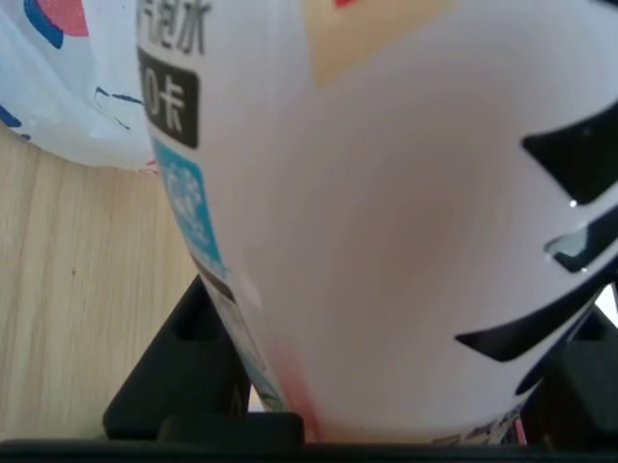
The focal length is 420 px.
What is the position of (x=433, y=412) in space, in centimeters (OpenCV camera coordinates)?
(2.0, 2.9, 6.5)

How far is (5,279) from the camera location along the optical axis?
0.126 metres

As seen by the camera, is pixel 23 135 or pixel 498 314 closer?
pixel 498 314

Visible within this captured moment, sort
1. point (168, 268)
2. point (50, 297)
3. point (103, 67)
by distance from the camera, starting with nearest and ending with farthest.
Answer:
point (103, 67) < point (50, 297) < point (168, 268)

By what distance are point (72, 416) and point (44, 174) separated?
82mm

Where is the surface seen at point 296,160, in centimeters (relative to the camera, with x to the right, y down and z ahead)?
(-0.1, -0.8, 4.9)

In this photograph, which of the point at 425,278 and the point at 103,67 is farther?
the point at 103,67

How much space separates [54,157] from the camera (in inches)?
5.99

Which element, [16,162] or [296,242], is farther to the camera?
[16,162]

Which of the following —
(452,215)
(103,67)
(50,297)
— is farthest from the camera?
(50,297)

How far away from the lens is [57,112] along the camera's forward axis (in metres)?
0.125

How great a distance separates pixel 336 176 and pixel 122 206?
0.171m

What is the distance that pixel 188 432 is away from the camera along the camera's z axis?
0.063 metres

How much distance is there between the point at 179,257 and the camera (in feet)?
0.828

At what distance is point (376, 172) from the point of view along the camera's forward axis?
4.7 cm

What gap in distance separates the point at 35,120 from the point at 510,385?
0.136 metres

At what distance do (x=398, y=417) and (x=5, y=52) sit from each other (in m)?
0.121

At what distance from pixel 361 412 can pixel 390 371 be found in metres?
0.011

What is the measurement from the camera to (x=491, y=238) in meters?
0.049

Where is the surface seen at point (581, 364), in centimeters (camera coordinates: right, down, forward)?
(4.9, 2.4, 7.2)

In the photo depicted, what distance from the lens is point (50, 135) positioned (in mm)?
132

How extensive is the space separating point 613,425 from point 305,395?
0.048 metres

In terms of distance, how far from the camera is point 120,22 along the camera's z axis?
0.105m
